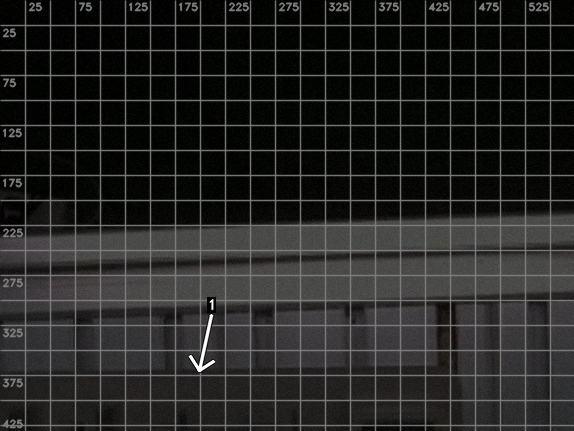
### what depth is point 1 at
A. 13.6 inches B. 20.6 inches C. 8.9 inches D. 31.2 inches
A.

